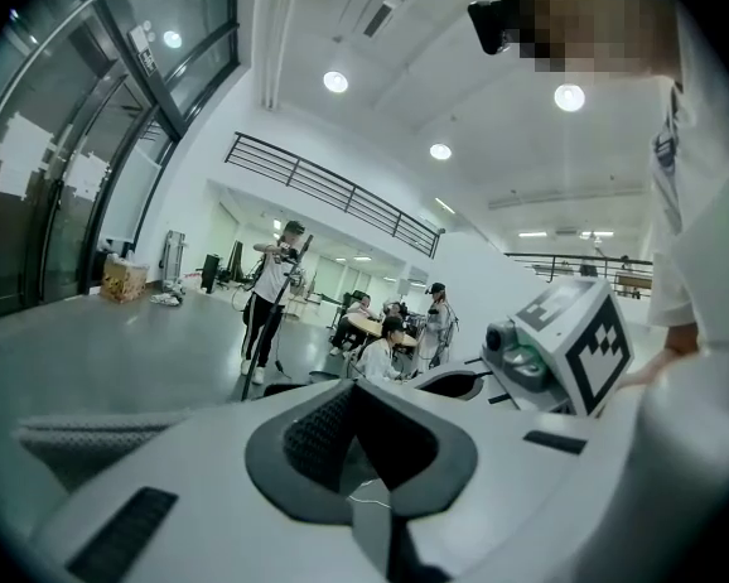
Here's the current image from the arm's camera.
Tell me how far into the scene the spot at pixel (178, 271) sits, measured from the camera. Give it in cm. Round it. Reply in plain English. The spot at pixel (178, 271) is at a depth of 285 cm.
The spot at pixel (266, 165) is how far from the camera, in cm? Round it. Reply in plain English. The spot at pixel (266, 165) has a depth from the camera of 364 cm.
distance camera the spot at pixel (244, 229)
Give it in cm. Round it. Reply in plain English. From the viewpoint of this photo, the spot at pixel (244, 229) is 733 cm away.
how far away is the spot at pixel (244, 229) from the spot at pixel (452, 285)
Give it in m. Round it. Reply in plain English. Taking depth into account, the spot at pixel (452, 285) and the spot at pixel (244, 229) are 8.49 m apart.
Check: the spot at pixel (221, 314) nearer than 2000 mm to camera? no
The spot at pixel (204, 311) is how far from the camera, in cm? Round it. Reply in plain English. The spot at pixel (204, 311) has a depth from the camera of 269 cm.
